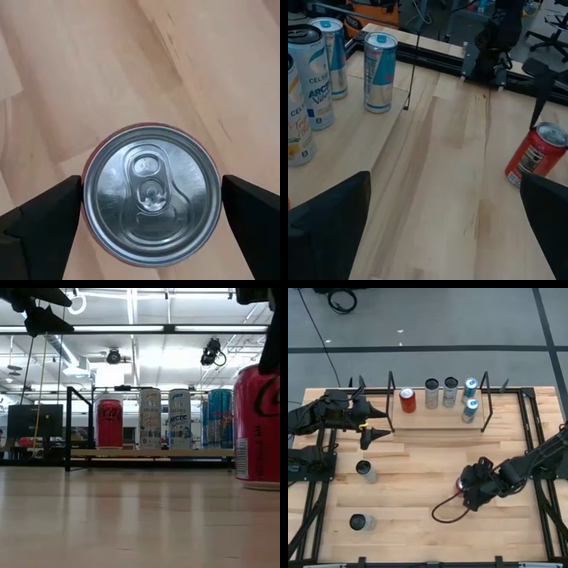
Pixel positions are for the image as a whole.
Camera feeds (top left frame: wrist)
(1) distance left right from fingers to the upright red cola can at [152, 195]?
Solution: Left by 0.002m
